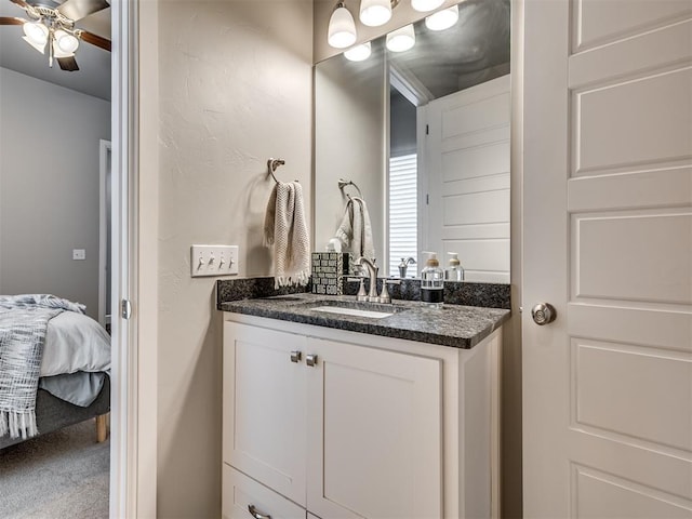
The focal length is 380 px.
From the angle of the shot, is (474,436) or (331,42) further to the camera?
(331,42)

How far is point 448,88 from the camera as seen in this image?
1513 millimetres

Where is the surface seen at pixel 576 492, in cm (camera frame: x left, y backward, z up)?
(-67, -110, -68)

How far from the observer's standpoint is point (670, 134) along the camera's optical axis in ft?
3.15

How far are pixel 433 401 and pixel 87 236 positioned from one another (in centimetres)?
421

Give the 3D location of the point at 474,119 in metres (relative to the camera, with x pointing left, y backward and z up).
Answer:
(-0.49, -1.43, 0.53)

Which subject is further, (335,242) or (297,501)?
(335,242)

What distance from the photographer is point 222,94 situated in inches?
57.2

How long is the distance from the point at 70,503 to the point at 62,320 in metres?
0.91

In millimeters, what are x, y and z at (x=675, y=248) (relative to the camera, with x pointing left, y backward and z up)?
(-844, -965, 29)

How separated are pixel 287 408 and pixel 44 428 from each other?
4.78ft

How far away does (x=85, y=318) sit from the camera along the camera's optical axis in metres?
2.18

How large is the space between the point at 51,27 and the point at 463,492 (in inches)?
121

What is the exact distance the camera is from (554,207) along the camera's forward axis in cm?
114

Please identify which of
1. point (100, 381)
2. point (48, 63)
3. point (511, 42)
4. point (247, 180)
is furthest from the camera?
point (48, 63)

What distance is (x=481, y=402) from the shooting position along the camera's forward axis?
106cm

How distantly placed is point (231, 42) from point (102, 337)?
1.71 metres

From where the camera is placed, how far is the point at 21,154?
345 cm

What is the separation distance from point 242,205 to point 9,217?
10.5 ft

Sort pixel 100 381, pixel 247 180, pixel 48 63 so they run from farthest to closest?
pixel 48 63 → pixel 100 381 → pixel 247 180

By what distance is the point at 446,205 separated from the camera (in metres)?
1.51

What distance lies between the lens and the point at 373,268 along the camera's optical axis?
5.16 ft

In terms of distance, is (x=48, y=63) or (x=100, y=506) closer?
(x=100, y=506)
